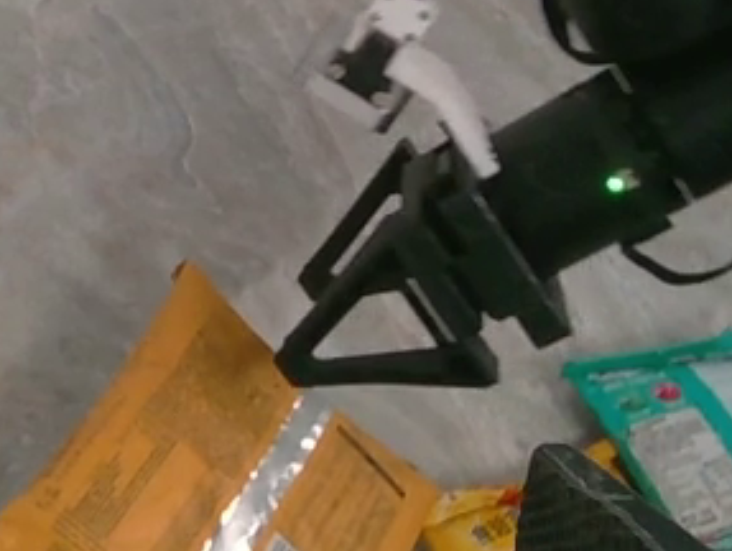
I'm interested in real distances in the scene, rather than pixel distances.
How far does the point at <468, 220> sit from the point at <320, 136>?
Approx. 320 mm
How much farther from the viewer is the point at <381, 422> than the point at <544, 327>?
Approx. 176 mm
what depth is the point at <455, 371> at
Approx. 361 mm
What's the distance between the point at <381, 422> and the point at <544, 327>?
Approx. 192 mm
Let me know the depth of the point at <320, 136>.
Approx. 647 mm
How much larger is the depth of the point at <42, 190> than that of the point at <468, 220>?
Approx. 197 mm
